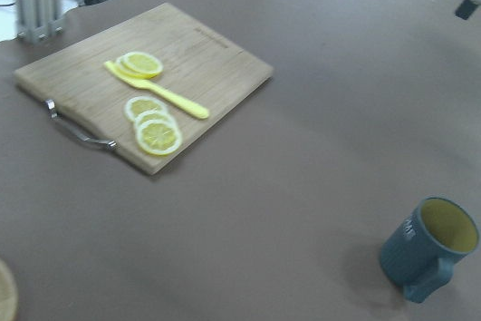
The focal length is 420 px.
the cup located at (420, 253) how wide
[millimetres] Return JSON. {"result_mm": 78}
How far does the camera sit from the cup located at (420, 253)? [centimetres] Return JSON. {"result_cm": 49.0}
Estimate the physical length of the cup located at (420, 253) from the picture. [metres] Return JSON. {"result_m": 0.122}
